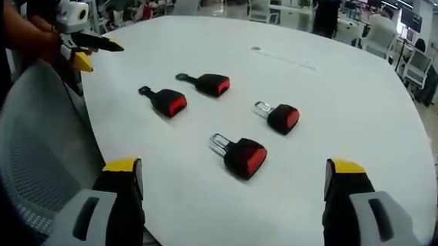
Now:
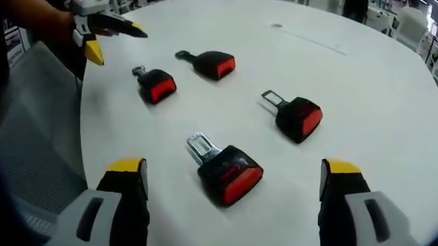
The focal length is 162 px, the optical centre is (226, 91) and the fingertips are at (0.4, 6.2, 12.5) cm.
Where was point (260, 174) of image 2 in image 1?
[265, 154]
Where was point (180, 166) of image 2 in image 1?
[205, 158]
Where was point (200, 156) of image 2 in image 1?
[222, 147]
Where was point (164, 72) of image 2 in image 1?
[175, 91]
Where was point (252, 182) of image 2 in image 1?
[261, 160]
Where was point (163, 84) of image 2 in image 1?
[177, 101]
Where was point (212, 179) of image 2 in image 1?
[236, 159]
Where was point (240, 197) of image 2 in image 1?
[254, 172]
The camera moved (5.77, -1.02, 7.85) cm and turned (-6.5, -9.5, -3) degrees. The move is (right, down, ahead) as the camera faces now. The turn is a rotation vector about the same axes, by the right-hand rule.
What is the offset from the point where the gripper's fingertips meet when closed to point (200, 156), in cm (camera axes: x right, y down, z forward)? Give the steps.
Same point in image 1: (222, 147)
Lens distortion: small
Corrected for the turn = (222, 147) rotated by (6.5, 9.5, 3) degrees = (246, 128)
Shift in x = 246 - 200 = 46 px
Pixels from centre = 246 - 226 = 20 px
Depth = (focal length * move right - pixels from centre * move ahead) / shift = (162 * 5.77 - 20 * 7.85) / 46 = (934.74 - 157) / 46 = 777.74 / 46 = 16.9 cm
Right of the camera ≈ -2.9 cm
Down from the camera ≈ 7.2 cm
From the fingertips = (right, down, depth) - fingertips = (-2.9, 7.2, 16.9) - (0.4, 6.2, 12.5) = (-3.3, 1.0, 4.4) cm
Between the fingers? no
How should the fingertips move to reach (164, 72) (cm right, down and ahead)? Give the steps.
Same point in image 1: (175, 91)
Lens distortion: small
Corrected for the turn = (175, 91) rotated by (6.5, 9.5, 3) degrees = (204, 71)
Shift in x = 204 - 164 = 40 px
Pixels from centre = 204 - 226 = -22 px
Depth = (focal length * move right - pixels from centre * move ahead) / shift = (162 * 5.77 - (-22) * 7.85) / 40 = (934.74 - (-172.7)) / 40 = 1107.44 / 40 = 27.7 cm
Right of the camera ≈ -11.2 cm
Down from the camera ≈ -3.5 cm
From the fingertips = (right, down, depth) - fingertips = (-11.2, -3.5, 27.7) - (0.4, 6.2, 12.5) = (-11.6, -9.7, 15.2) cm
Between the fingers? no
